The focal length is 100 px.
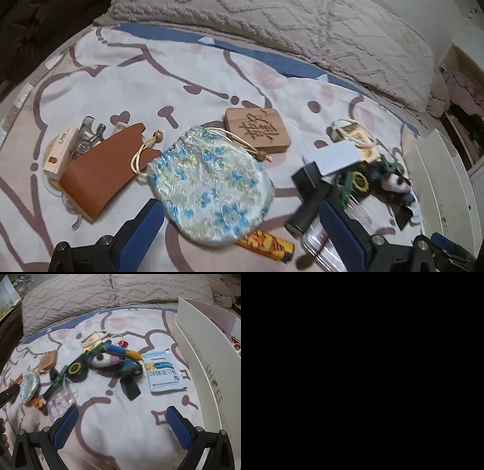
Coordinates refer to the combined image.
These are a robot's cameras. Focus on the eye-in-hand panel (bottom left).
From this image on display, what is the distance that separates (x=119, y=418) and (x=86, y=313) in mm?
514

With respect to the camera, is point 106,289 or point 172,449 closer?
point 172,449

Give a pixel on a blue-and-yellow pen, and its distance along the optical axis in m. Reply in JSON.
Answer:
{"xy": [123, 351], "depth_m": 0.183}

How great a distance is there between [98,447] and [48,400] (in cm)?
14.4

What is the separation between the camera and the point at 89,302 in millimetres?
419

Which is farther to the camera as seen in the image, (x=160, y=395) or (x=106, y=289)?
(x=106, y=289)

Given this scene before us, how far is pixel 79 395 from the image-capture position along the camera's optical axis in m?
0.179

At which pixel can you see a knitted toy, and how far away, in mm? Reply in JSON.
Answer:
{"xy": [112, 362], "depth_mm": 163}

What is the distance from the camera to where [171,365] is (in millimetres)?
182

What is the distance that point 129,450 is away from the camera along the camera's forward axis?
11.7 cm

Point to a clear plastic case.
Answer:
[61, 400]

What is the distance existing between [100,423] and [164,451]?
0.354 ft

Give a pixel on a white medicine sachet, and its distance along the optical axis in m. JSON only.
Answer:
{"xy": [163, 374], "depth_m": 0.170}

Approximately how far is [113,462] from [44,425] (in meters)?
0.161

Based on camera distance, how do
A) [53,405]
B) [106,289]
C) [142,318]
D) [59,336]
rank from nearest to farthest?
[53,405]
[142,318]
[59,336]
[106,289]

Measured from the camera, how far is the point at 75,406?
0.324ft

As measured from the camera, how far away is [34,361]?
0.918ft

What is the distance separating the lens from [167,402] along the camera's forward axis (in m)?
0.148

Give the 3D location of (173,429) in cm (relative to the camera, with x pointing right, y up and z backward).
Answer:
(5.3, -5.8, -8.3)

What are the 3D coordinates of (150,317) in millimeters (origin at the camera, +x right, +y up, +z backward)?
(86, 158, -261)

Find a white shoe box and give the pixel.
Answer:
(214, 362)

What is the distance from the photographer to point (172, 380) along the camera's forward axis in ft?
0.530
